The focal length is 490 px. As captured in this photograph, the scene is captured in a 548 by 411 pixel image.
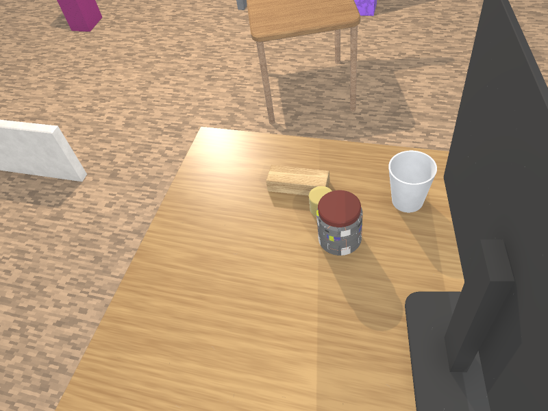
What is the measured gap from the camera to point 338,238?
853mm

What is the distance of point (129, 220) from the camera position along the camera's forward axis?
2003 mm

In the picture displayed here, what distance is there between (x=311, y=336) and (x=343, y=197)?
24.3 cm

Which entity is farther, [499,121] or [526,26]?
[526,26]

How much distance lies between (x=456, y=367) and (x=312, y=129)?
1.611m

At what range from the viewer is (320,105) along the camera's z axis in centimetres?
231.8

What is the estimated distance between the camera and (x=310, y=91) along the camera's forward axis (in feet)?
7.844

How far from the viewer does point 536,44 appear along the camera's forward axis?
7.931 feet

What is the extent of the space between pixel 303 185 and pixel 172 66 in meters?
1.928

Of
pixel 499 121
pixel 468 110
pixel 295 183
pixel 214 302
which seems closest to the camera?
pixel 499 121

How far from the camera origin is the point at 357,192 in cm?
99.1

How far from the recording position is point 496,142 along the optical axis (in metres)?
0.583

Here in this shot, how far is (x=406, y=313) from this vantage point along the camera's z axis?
0.806 m

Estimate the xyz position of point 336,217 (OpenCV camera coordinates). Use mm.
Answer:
(107, 20, 831)

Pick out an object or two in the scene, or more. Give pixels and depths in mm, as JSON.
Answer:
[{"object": "jar", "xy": [339, 222], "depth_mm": 825}, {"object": "cup", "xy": [412, 173], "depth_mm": 948}, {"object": "block", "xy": [296, 179], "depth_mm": 986}]

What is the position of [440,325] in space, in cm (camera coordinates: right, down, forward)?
(26.7, 19.2, 78.6)

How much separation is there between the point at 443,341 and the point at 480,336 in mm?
138

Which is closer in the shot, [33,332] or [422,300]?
[422,300]
